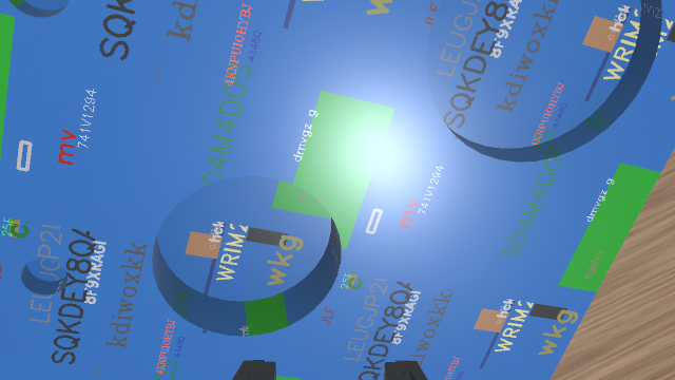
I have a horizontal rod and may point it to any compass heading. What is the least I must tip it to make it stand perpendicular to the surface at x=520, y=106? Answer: 90°
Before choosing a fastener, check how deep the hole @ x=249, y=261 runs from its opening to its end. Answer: 1.3cm
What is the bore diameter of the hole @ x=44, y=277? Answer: 0.8cm
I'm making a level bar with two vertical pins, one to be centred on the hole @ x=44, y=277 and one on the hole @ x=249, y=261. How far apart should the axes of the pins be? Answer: 3.9cm
